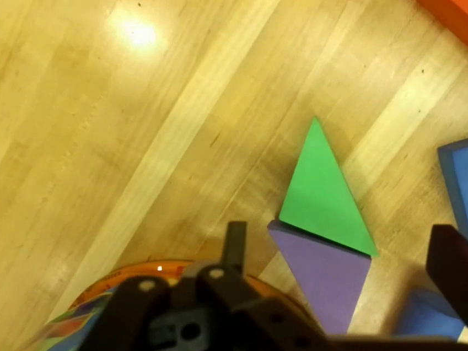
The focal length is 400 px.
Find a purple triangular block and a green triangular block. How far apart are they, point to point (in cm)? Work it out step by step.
Purple triangular block: at (329, 281), depth ~ 29.1 cm
Green triangular block: at (326, 200), depth ~ 28.3 cm
Offset across the image ~ 5.8 cm
Depth offset = 29.1 - 28.3 = 0.8 cm
Total distance = sqrt(offset across the image**2 + depth offset**2) = sqrt(5.8**2 + 0.8**2) = 5.9 cm
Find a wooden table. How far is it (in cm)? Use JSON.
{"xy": [178, 110], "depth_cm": 31.7}
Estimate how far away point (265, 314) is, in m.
0.093
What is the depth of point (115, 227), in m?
0.346
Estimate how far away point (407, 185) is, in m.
0.298
